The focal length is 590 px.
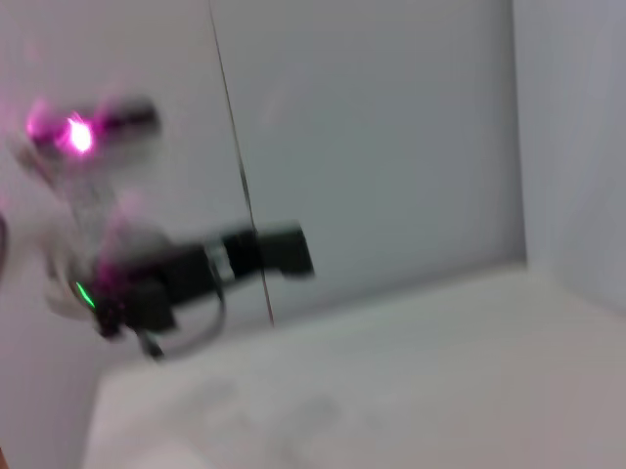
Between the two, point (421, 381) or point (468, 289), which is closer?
point (421, 381)

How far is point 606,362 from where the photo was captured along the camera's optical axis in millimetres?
625

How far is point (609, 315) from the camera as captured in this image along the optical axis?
70.7 cm

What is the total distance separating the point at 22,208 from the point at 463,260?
1.890ft

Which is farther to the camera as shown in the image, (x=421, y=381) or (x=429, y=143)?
(x=429, y=143)

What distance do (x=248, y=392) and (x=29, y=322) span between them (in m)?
0.292

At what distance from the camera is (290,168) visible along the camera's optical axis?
75.8cm

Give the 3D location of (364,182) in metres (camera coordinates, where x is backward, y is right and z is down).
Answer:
(-0.784, 0.059, -0.072)

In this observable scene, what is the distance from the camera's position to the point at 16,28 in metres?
0.651

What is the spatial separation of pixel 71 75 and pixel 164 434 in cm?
41.0

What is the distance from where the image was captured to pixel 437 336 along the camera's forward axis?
2.436 ft

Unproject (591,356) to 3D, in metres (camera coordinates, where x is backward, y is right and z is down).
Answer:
(-0.641, 0.291, 0.129)

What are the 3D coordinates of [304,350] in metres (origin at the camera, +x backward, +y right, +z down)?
(-0.766, -0.019, 0.148)

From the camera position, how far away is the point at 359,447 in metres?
0.545

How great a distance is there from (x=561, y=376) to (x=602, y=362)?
0.168ft

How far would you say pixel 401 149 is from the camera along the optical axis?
78.3cm

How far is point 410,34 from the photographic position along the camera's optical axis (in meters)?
0.744

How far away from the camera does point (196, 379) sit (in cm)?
73.9

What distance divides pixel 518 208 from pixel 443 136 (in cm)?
15.8

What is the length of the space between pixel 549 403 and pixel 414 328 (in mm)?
233
